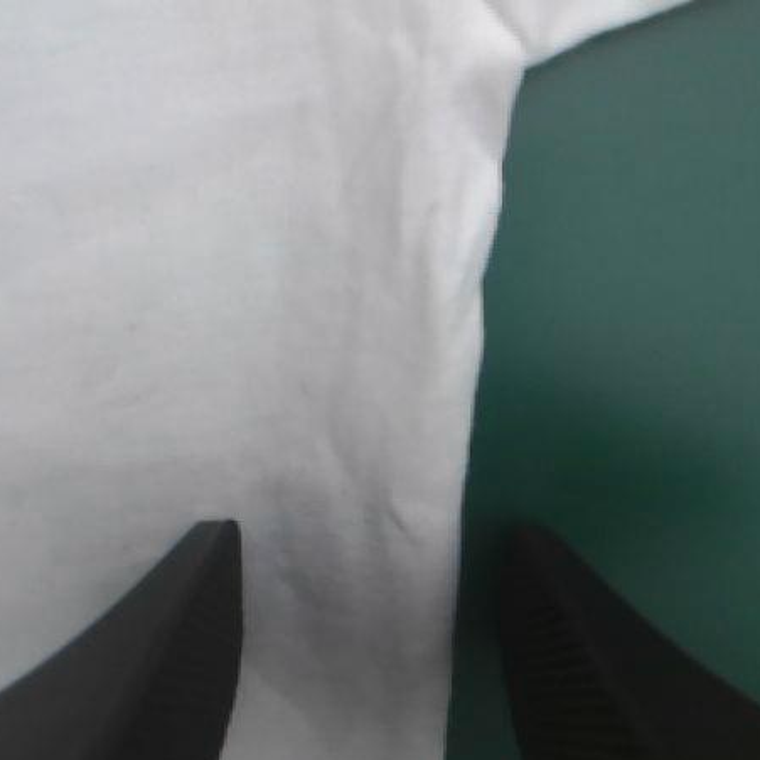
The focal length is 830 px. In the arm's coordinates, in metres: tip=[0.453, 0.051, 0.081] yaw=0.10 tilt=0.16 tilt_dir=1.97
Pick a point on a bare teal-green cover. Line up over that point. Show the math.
Bare teal-green cover: pixel (703, 337)
Spot straight below the gripper: (373, 584)
Error right in the picture: about 0.043 m
Error up in the picture: about 0.038 m
Picture right, in the arm's axes = (cos(yaw), sin(yaw)) = (cos(0.10), sin(0.10)) = (0.995, 0.100)
Picture up, in the arm's axes = (-sin(yaw), cos(yaw)) = (-0.100, 0.995)
Move = error right * picture right + error up * picture up = 0.043 * (0.995, 0.100) + 0.038 * (-0.100, 0.995) = (0.039, 0.042) m
Goal = tip + move = (0.453, 0.051) + (0.039, 0.042) = (0.492, 0.093) m
Distance to move = sqrt(0.039^2 + 0.042^2) = 0.057 m
Lined up already (within 0.02 m)? 0.057 >= 0.02, so no
